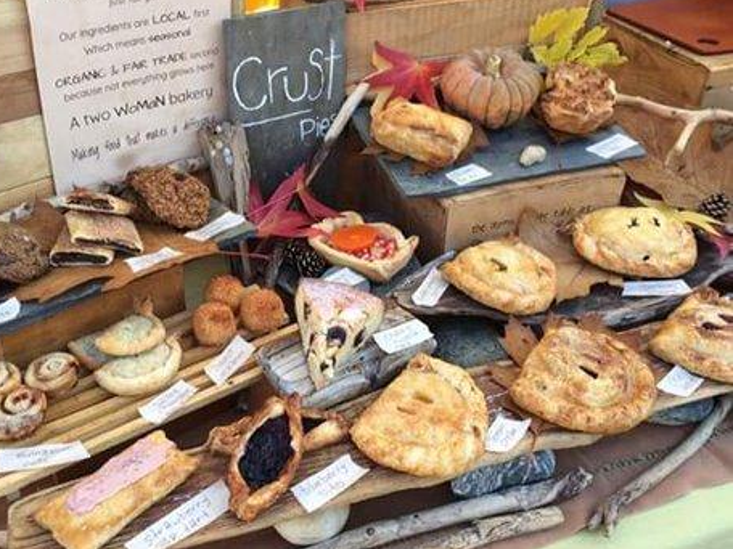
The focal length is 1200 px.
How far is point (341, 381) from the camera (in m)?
1.253
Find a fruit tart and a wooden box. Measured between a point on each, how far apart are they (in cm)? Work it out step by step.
Fruit tart: at (364, 246), depth ≈ 142.7 cm
Wooden box: at (452, 18), depth ≈ 156.1 cm
Difference across the image ≈ 32.0 cm
Depth difference = 156.1 - 142.7 = 13.4 cm
Straight-line distance = sqrt(difference across the image^2 + depth difference^2) = sqrt(32.0^2 + 13.4^2) = 34.7 cm
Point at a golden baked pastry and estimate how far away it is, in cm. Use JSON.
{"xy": [585, 381], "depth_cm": 122.8}
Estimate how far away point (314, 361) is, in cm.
125.5
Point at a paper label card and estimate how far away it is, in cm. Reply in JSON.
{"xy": [129, 47], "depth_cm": 137.6}
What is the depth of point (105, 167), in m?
1.427
